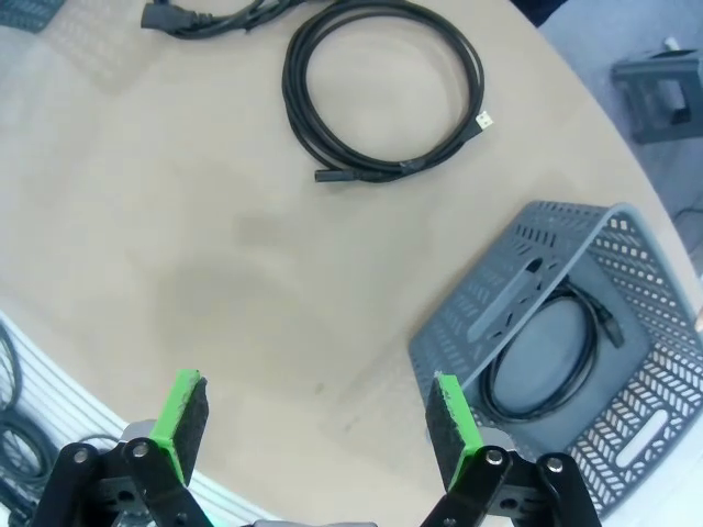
Determine the distance from point (490, 422) to point (215, 301).
(A) 19.3 centimetres (B) 31.2 centimetres (C) 81.2 centimetres (D) 50.3 centimetres
Answer: B
Determine the distance from point (33, 456) to point (672, 393).
(A) 19.6 centimetres (B) 40.1 centimetres (C) 168.3 centimetres (D) 82.2 centimetres
Answer: D
Determine the distance from point (22, 109) to point (151, 59).
(A) 11.2 centimetres (B) 16.2 centimetres
Answer: B
Determine whether point (433, 115) is located at a distance greater than 70 centimetres from the camera.
(A) No (B) Yes
Answer: A
Which is the more faraway one, point (490, 422) or point (151, 59)?
(A) point (151, 59) (B) point (490, 422)
Answer: B
